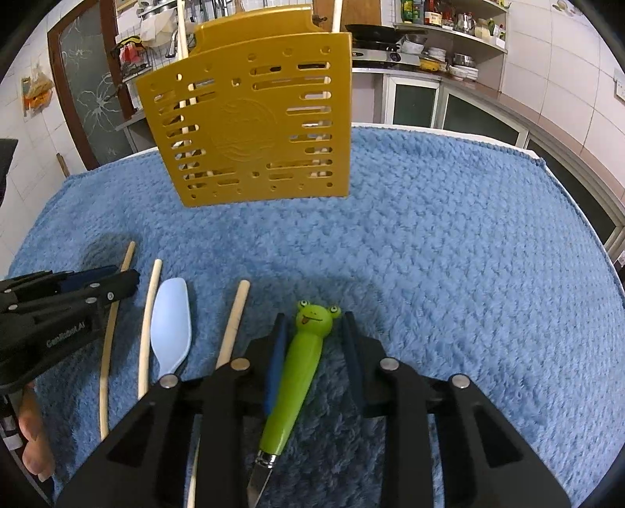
(1) quick check: point (294, 295) or point (134, 125) closer to cam?
Solution: point (294, 295)
(2) In this image, is point (213, 62) over 0.043 m away from the camera?
Solution: yes
(3) Compute the depth of point (417, 245) in camera coordinates.
Solution: 0.158 m
(4) Camera-to-point (379, 108) range?
Solution: 0.964 m
(5) distance camera point (372, 185)
Solution: 0.203 m
